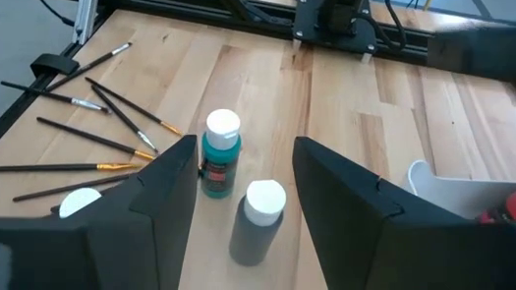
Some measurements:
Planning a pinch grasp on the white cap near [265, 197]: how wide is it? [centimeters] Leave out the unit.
2.7
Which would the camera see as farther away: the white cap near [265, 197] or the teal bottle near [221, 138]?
teal bottle
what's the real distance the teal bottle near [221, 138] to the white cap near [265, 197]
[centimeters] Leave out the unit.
6.1
